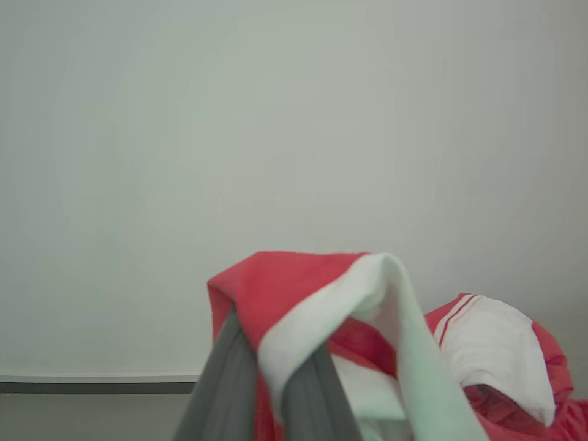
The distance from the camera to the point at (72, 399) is 71.8cm.
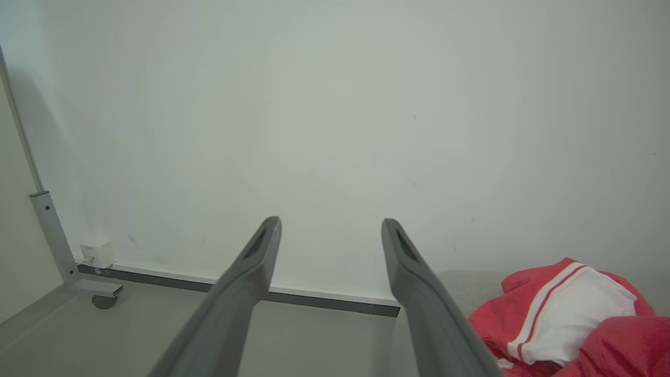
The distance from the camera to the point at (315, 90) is 59.9cm.
